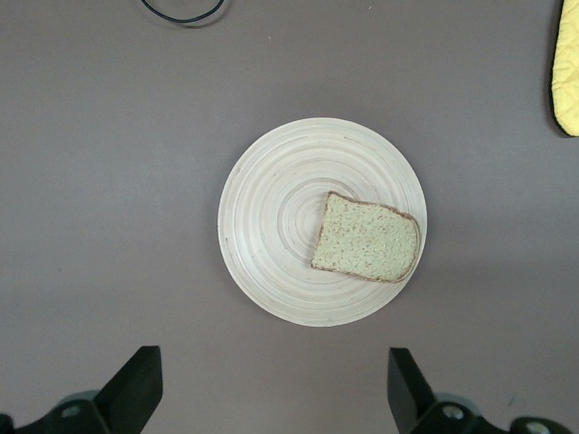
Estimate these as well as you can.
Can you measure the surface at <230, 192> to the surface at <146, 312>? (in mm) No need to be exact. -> 240 mm
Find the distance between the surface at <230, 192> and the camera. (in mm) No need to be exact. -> 562 mm
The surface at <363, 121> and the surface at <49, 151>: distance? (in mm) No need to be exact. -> 488 mm
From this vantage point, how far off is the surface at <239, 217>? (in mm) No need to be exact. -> 571 mm
